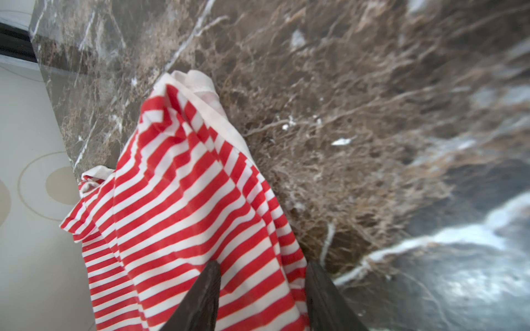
(1) hmm, the striped cloth near <185, 207>... left of my hand or right?
Solution: Left
(2) Is the gripper going to be short of the striped cloth near <185, 207> even after moving 1 in in the direction it points?
Solution: No
(3) Using the camera on the wrist, should the hand be nudged up or down to point right at the striped cloth near <185, 207>?
Solution: Up
